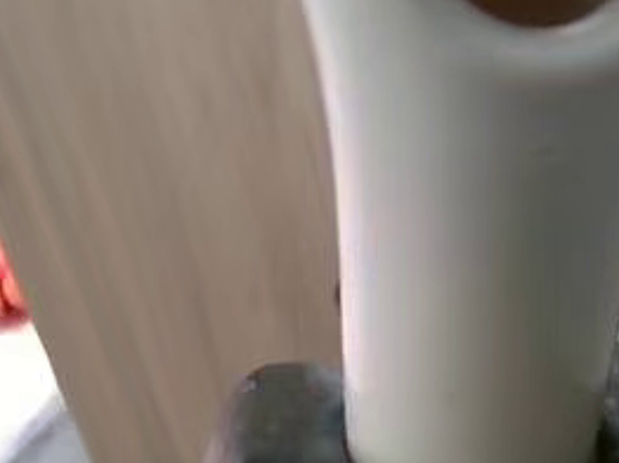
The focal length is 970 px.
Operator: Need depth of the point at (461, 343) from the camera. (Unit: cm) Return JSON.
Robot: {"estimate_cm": 6.4}
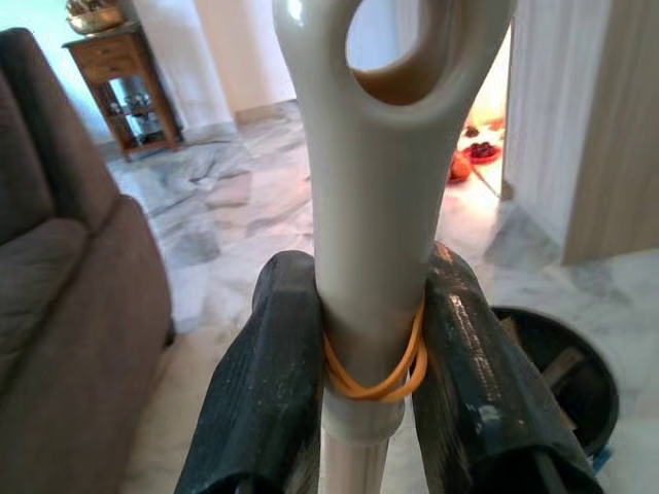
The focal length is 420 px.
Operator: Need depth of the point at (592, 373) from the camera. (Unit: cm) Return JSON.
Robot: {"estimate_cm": 64.4}
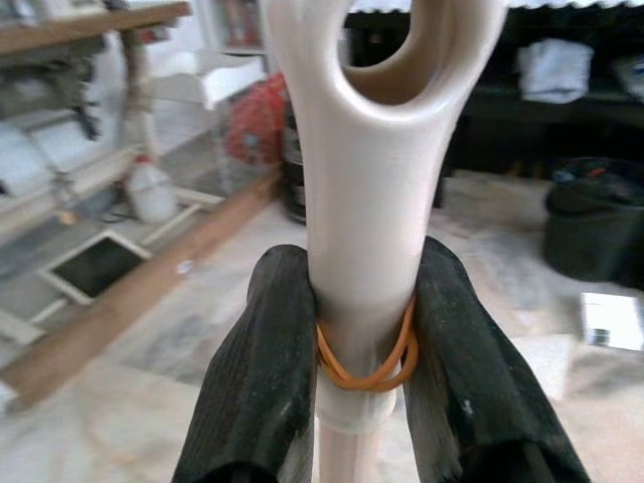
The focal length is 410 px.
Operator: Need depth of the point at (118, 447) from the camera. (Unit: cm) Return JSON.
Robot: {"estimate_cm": 85.6}
